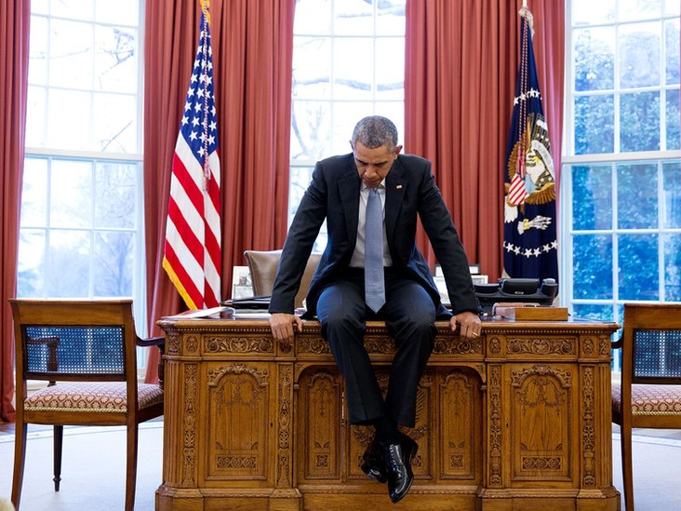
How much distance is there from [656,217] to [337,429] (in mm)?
3592

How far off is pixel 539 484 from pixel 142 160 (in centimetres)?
387

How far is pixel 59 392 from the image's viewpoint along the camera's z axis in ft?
10.0

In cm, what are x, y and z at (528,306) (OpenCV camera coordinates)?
(73, 20, 309)

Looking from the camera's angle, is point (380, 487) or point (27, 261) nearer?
point (380, 487)

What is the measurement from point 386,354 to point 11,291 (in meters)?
3.24

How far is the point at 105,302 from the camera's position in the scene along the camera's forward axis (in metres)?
2.99

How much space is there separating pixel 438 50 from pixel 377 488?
3629mm

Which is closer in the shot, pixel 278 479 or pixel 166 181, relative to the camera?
pixel 278 479

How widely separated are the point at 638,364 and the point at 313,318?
1.27 m

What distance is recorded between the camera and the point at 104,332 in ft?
9.96

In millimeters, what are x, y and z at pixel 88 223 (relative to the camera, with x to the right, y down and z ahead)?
(-1825, -229, 5765)

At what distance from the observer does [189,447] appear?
293 cm

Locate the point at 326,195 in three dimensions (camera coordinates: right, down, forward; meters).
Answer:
(-0.06, -0.23, 3.13)

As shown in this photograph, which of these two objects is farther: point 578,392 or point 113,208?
point 113,208

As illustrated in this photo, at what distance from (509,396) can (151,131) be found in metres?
3.59

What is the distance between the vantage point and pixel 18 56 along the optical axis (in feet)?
17.2

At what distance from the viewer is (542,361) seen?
296 centimetres

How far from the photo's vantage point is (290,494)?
9.63 feet

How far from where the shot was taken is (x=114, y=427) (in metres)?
4.90

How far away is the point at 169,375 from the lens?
2957mm
